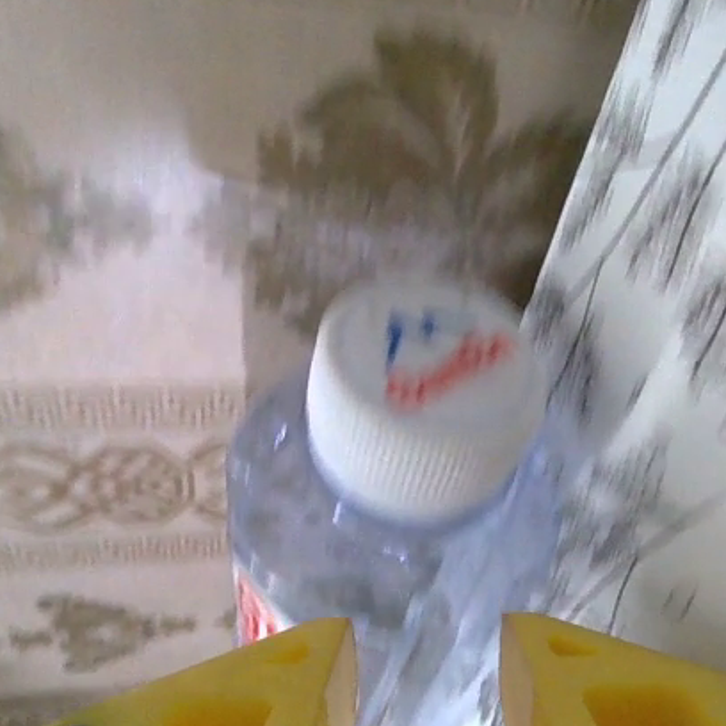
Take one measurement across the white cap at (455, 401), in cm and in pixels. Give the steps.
Real size ≈ 3.1 cm
Edges: (306, 401), (545, 401)
Size in the image = 545 - 306 = 239 px
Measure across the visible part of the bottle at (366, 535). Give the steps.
Real size ≈ 5.3 cm
Edges: (231, 539), (556, 530)
Size in the image = √((556 - 231)² + (539 - 530)²) = 325 px
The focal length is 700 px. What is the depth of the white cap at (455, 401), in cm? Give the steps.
Depth = focal length × real size / size in the image = 700 × 3.1 / 239 = 9.1 cm
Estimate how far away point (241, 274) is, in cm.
12.3
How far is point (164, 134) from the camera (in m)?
0.10
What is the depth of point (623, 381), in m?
0.10
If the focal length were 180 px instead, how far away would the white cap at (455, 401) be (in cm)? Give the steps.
Depth = focal length × real size / size in the image = 180 × 3.1 / 239 = 2.3 cm
